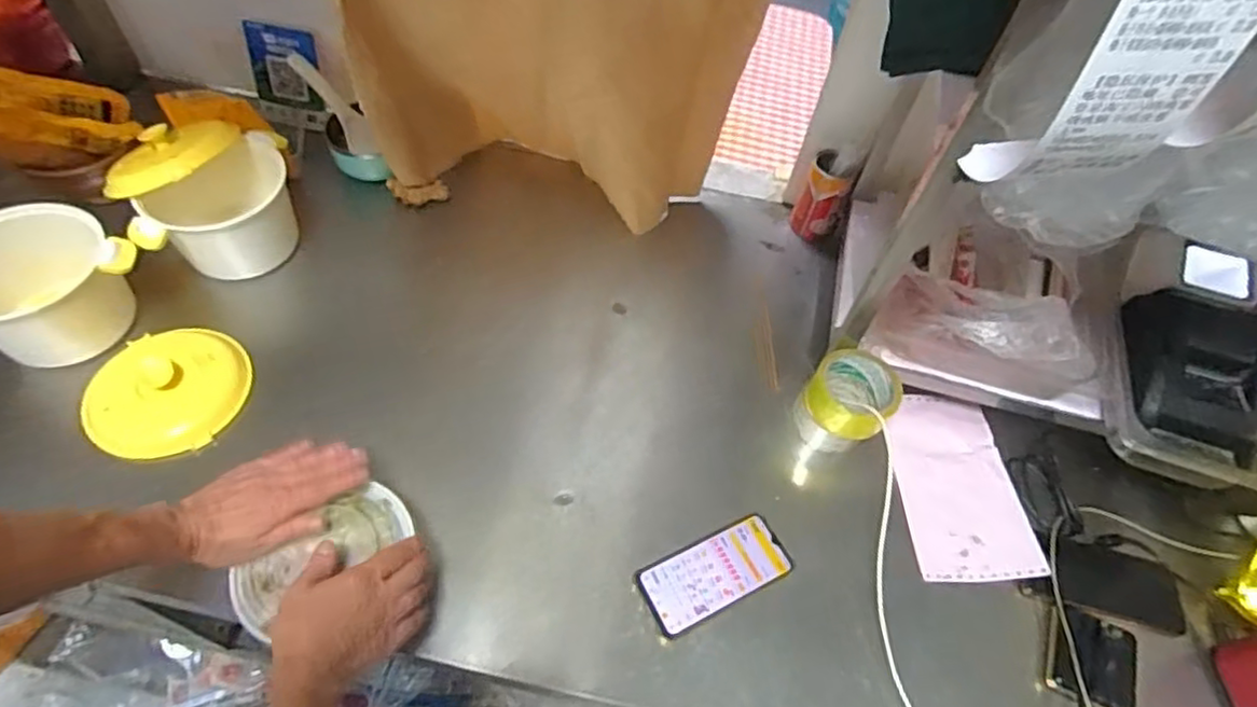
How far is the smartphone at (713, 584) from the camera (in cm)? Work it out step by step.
Edge pixels: (649, 608), (778, 542)
True size parallel to the image plane ≈ 15.6 cm
Size in the image = √((778 − 649)² + (608 − 542)²) = 145 px
Focal length ≈ 680 px
Depth = focal length × true size ÷ size in the image = 680 × 15.6 ÷ 145 = 73.2 cm
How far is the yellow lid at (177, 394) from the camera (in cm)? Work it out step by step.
Edge pixels: (82, 394), (249, 394)
True size parallel to the image plane ≈ 19.3 cm
Size in the image = 249 − 82 = 167 px
Depth = focal length × true size ÷ size in the image = 680 × 19.3 ÷ 167 = 78.6 cm
